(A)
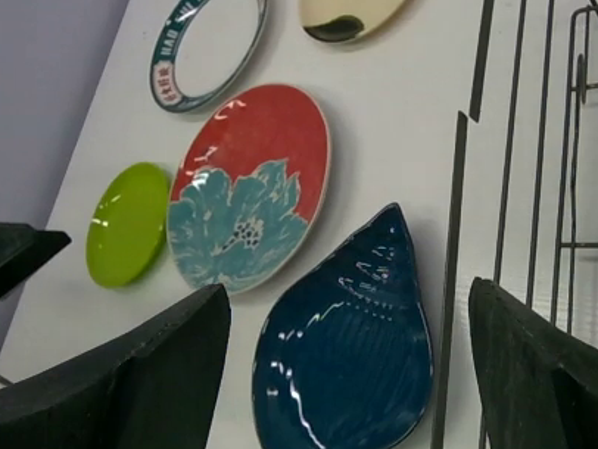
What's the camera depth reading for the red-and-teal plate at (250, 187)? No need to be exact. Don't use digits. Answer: twenty-three inches
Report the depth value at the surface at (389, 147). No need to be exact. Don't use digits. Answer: nineteen inches
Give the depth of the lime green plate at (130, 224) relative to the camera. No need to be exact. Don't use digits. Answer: twenty-eight inches
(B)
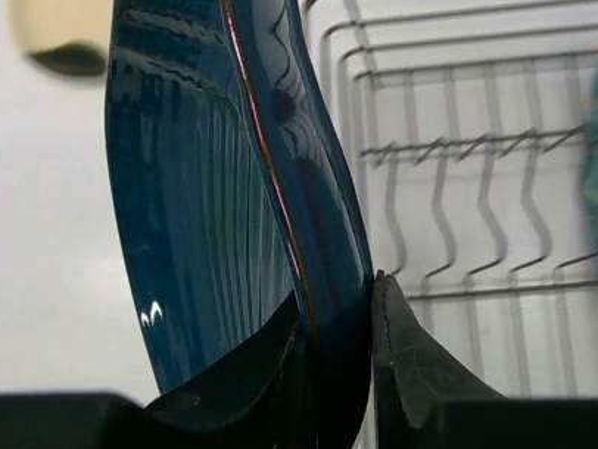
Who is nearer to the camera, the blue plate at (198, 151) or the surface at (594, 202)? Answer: the blue plate at (198, 151)
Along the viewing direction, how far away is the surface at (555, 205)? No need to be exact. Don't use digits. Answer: sixteen inches
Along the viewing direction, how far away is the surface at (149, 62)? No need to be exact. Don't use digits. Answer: seven inches
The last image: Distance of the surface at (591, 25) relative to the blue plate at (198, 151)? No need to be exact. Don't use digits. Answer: fifteen inches
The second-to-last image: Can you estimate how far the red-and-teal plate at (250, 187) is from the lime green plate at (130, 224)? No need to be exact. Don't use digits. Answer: eight inches
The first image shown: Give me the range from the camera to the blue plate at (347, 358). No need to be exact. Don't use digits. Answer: seventeen inches
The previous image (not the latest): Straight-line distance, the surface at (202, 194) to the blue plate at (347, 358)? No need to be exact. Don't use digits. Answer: ten inches
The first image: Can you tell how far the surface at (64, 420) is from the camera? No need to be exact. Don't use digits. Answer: three inches
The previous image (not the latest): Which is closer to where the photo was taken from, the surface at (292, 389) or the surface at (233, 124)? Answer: the surface at (292, 389)
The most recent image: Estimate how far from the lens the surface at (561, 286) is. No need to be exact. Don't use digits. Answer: fifteen inches
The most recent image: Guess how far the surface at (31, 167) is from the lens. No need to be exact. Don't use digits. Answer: twenty inches
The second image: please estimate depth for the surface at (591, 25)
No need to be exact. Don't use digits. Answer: seventeen inches
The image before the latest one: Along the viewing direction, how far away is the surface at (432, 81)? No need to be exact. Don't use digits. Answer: nineteen inches
